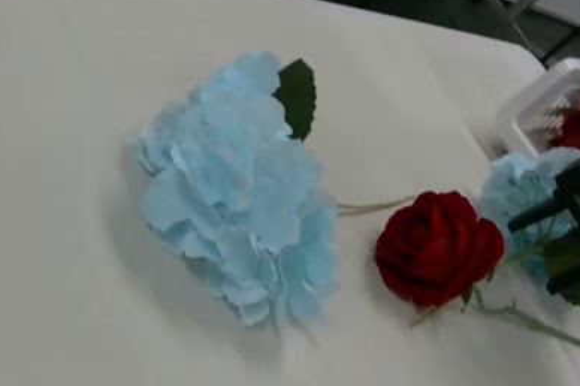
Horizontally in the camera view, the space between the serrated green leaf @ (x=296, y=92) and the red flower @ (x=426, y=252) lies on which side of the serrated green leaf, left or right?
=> right
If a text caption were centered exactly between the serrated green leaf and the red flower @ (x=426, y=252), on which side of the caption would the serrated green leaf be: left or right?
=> left
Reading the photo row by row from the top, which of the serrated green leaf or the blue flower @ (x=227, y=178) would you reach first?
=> the serrated green leaf
